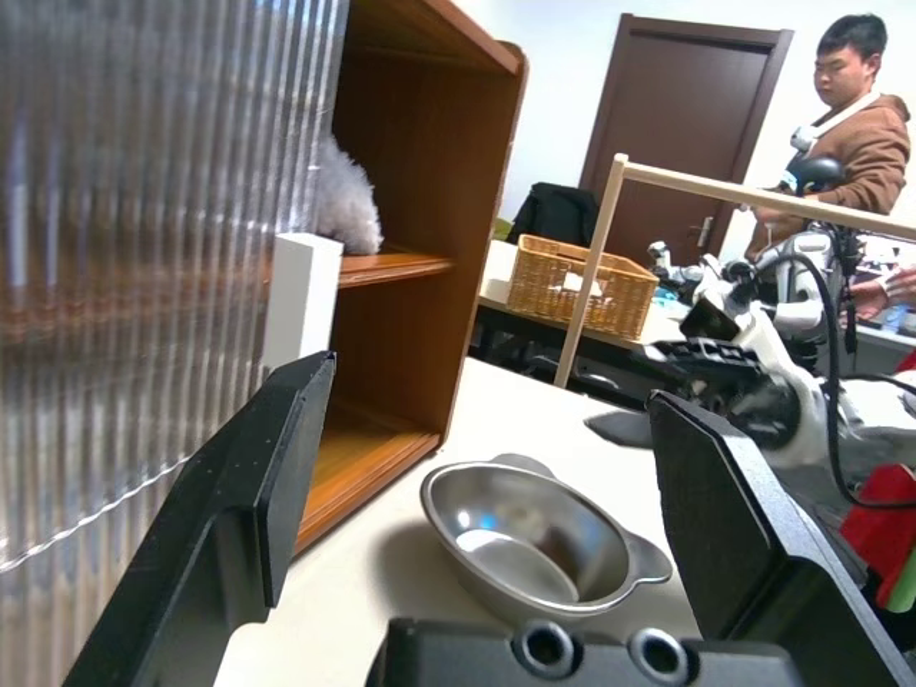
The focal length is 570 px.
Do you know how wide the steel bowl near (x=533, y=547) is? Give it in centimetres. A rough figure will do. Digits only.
14
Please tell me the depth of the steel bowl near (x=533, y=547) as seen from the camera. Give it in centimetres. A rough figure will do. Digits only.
40
